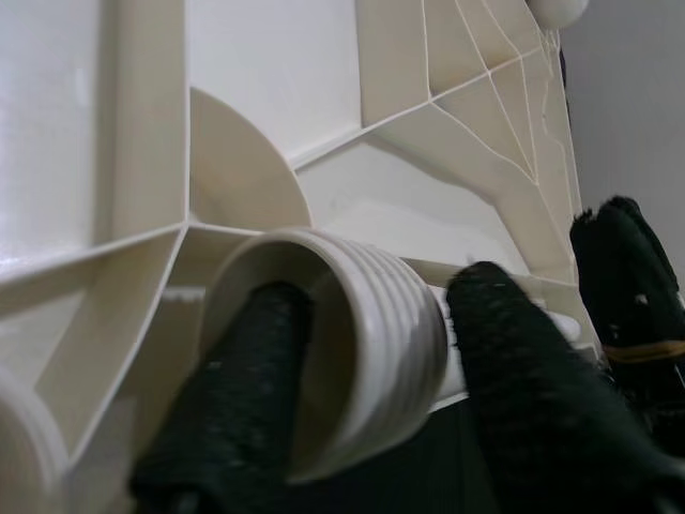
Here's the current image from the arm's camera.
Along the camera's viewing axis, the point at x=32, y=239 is 3.3 in out.
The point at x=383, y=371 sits 3.0 in from the camera.
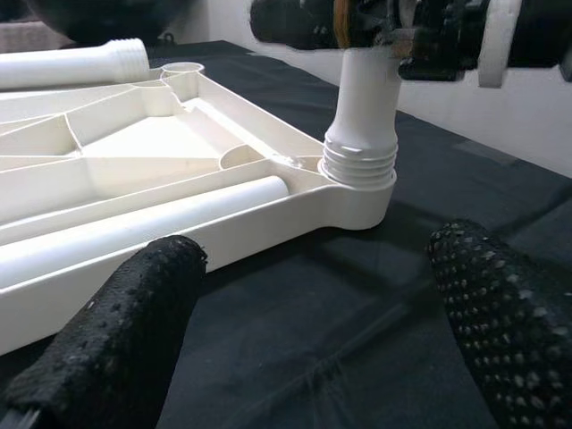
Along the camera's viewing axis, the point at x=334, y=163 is 9.6 in out.
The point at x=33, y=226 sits 8.3 in from the camera.
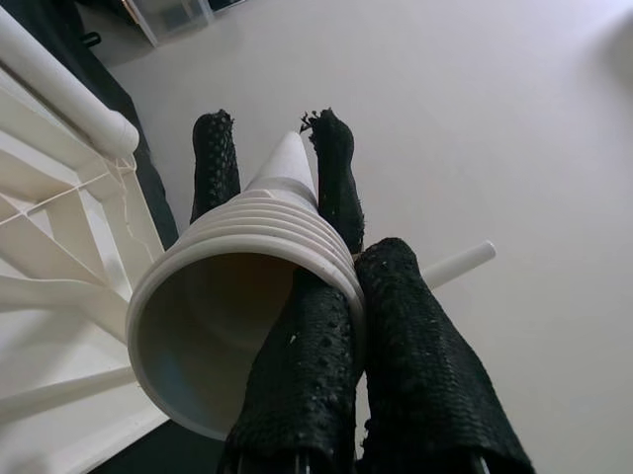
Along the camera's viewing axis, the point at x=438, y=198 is 28.9 in out.
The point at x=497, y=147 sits 29.6 in from the camera.
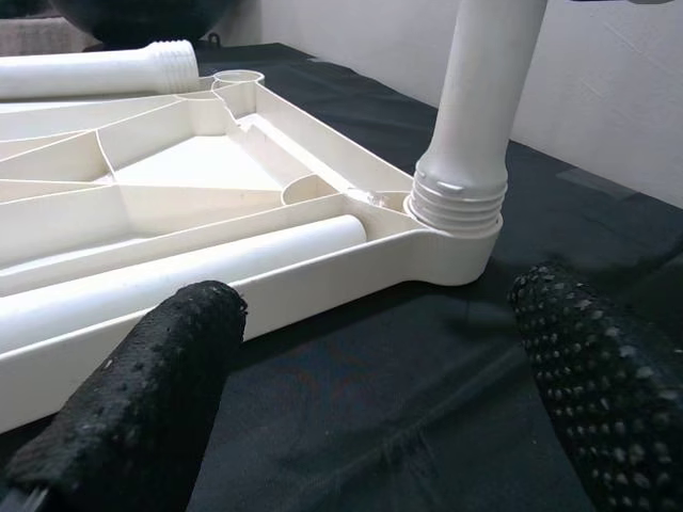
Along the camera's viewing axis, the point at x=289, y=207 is 10.0 in out.
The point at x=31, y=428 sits 6.7 in from the camera.
